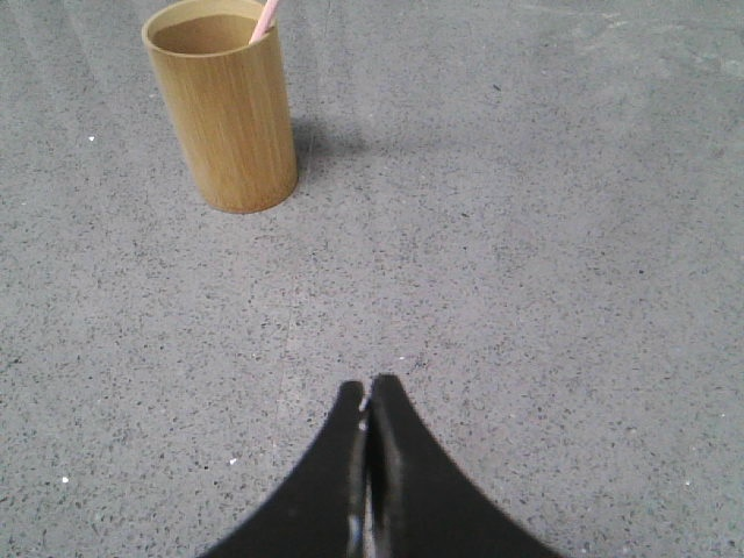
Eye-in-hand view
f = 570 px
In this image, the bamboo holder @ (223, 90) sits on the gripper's left.
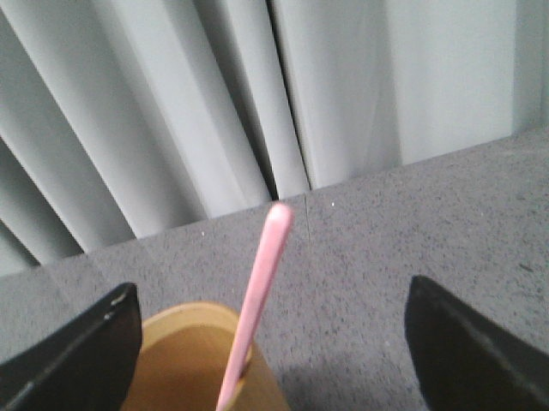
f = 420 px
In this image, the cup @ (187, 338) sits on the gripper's left.
